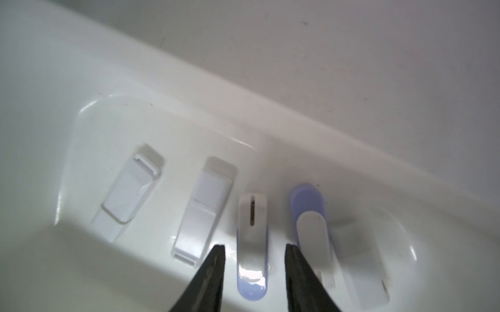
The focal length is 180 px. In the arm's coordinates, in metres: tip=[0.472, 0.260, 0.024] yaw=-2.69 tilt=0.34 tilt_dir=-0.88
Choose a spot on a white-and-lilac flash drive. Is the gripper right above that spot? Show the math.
White-and-lilac flash drive: at (252, 243)
Going straight down, the gripper lands at: (251, 248)
Error right in the image ≈ 0.000 m
Error up in the image ≈ 0.002 m
Image right, in the arm's axes = (cos(yaw), sin(yaw)) = (cos(-2.69), sin(-2.69)) = (-0.900, -0.436)
Image up, in the arm's axes = (-sin(yaw), cos(yaw)) = (0.436, -0.900)
Move = error right × image right + error up × image up = 0.000 × (-0.900, -0.436) + 0.002 × (0.436, -0.900) = (0.001, -0.002) m
Goal = tip + move = (0.472, 0.260) + (0.001, -0.002) = (0.473, 0.258) m
Length of the move = √(0.001² + (-0.002)²) = 0.002 m
Lined up (within 0.02 m)? 0.002 < 0.02, so yes
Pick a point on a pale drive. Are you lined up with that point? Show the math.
Pale drive: at (202, 213)
Going straight down, the gripper lands at: (251, 248)
Error right in the image ≈ -0.031 m
Error up in the image ≈ 0.015 m
Image right, in the arm's axes = (cos(yaw), sin(yaw)) = (cos(-2.69), sin(-2.69)) = (-0.900, -0.436)
Image up, in the arm's axes = (-sin(yaw), cos(yaw)) = (0.436, -0.900)
Move = error right × image right + error up × image up = -0.031 × (-0.900, -0.436) + 0.015 × (0.436, -0.900) = (0.034, 0.000) m
Goal = tip + move = (0.472, 0.260) + (0.034, 0.000) = (0.506, 0.260) m
Length of the move = √(0.034² + 0.000²) = 0.034 m
Lined up (within 0.02 m)? 0.034 ≥ 0.02, so no
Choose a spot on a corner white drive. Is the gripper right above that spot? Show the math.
Corner white drive: at (127, 197)
Going straight down, the gripper lands at: (251, 248)
Error right in the image ≈ -0.079 m
Error up in the image ≈ 0.024 m
Image right, in the arm's axes = (cos(yaw), sin(yaw)) = (cos(-2.69), sin(-2.69)) = (-0.900, -0.436)
Image up, in the arm's axes = (-sin(yaw), cos(yaw)) = (0.436, -0.900)
Move = error right × image right + error up × image up = -0.079 × (-0.900, -0.436) + 0.024 × (0.436, -0.900) = (0.082, 0.013) m
Goal = tip + move = (0.472, 0.260) + (0.082, 0.013) = (0.554, 0.273) m
Length of the move = √(0.082² + 0.013²) = 0.083 m
Lined up (within 0.02 m)? 0.083 ≥ 0.02, so no
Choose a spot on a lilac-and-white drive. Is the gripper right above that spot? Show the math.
Lilac-and-white drive: at (311, 224)
Going straight down, the gripper lands at: (251, 248)
Error right in the image ≈ 0.033 m
Error up in the image ≈ 0.015 m
Image right, in the arm's axes = (cos(yaw), sin(yaw)) = (cos(-2.69), sin(-2.69)) = (-0.900, -0.436)
Image up, in the arm's axes = (-sin(yaw), cos(yaw)) = (0.436, -0.900)
Move = error right × image right + error up × image up = 0.033 × (-0.900, -0.436) + 0.015 × (0.436, -0.900) = (-0.023, -0.028) m
Goal = tip + move = (0.472, 0.260) + (-0.023, -0.028) = (0.449, 0.232) m
Length of the move = √((-0.023)² + (-0.028)²) = 0.036 m
Lined up (within 0.02 m)? 0.036 ≥ 0.02, so no
